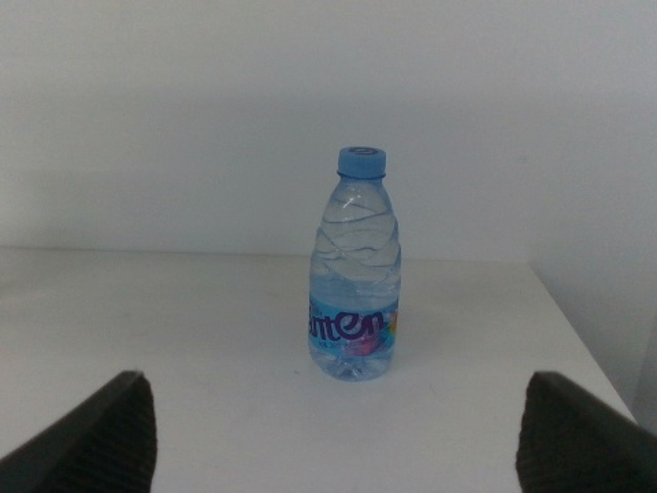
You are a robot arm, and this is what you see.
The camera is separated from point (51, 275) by 60.9 cm.
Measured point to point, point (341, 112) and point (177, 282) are 23.4 cm apart.
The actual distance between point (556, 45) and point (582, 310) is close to 29.1 cm.
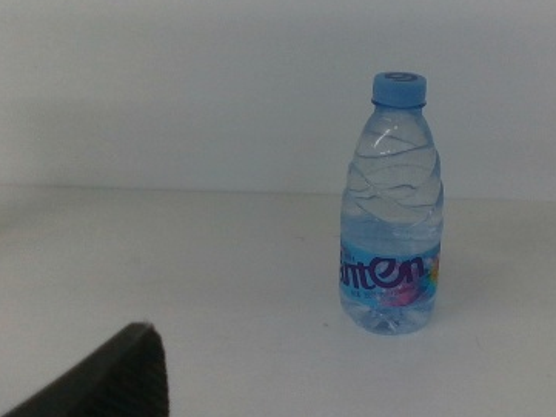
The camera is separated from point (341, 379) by 41.9 cm.
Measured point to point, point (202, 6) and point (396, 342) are 34.4 cm apart.
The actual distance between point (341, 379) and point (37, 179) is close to 42.0 cm.
